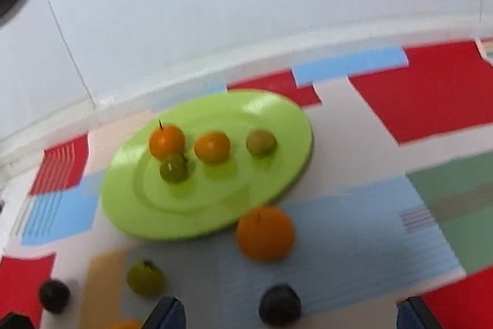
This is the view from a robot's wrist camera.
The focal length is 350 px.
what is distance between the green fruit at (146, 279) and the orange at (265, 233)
93 mm
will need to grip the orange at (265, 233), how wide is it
40 mm
